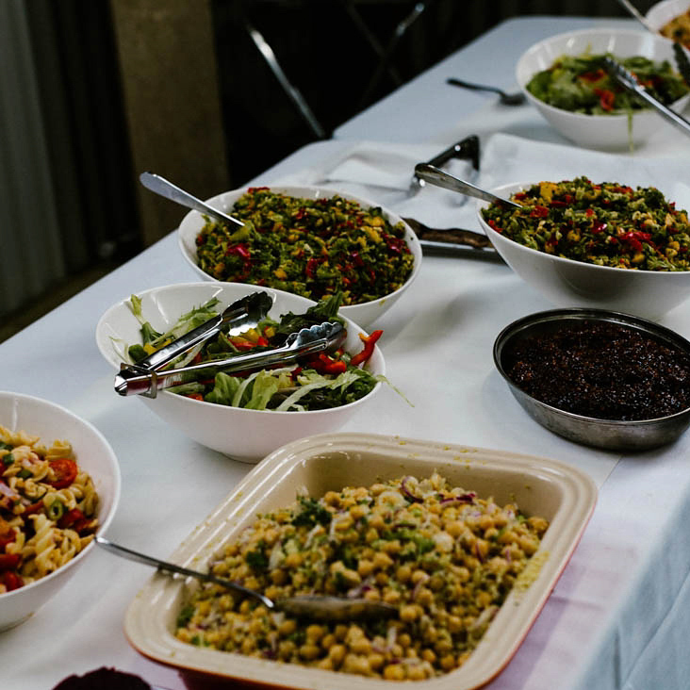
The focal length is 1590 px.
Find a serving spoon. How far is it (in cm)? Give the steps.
Position in the image: (283, 602)
Opposite edges: (95, 542), (396, 616)
Span in pixels = √((396 − 95)² + (616 − 542)²) = 310 px
Actual span ≈ 22.8 cm
Distance = focal length × actual span / span in pixels = 1590 × 22.8 / 310 = 116.9 cm
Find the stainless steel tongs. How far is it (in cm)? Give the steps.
Position in the image: (232, 363)
Opposite edges: (115, 387), (345, 334)
Span in pixels = √((345 − 115)² + (387 − 334)²) = 236 px
Actual span ≈ 21.5 cm
Distance = focal length × actual span / span in pixels = 1590 × 21.5 / 236 = 144.9 cm
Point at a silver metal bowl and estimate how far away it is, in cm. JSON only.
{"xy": [590, 424], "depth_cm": 142.9}
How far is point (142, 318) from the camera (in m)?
1.557
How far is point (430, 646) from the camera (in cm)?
115.7
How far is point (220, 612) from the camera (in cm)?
119.7
